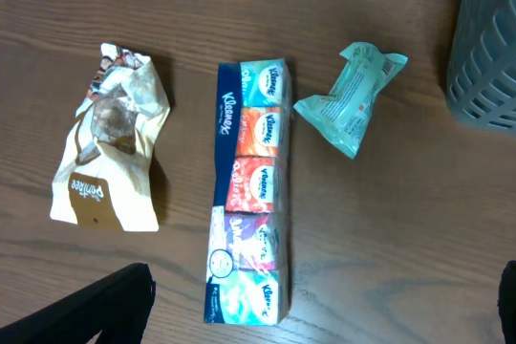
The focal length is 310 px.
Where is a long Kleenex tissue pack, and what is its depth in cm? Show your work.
Position in the image: (246, 299)
Endpoints: (246, 324), (250, 62)
Apparent size = sqrt((250 - 246)^2 + (324 - 62)^2) = 262 px
Physical size: about 26.1 cm
Distance = focal length * physical size / apparent size = 310 * 26.1 / 262 = 30.9 cm
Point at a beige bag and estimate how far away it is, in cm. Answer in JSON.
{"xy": [101, 180], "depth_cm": 33.3}
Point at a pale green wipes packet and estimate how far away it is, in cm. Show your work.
Position in the image: (337, 111)
Endpoints: (322, 134), (372, 44)
Apparent size = sqrt((372 - 322)^2 + (134 - 44)^2) = 103 px
Physical size: about 10.9 cm
Distance = focal length * physical size / apparent size = 310 * 10.9 / 103 = 32.8 cm
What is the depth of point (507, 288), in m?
0.089
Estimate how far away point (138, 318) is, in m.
0.092
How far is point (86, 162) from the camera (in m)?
0.349
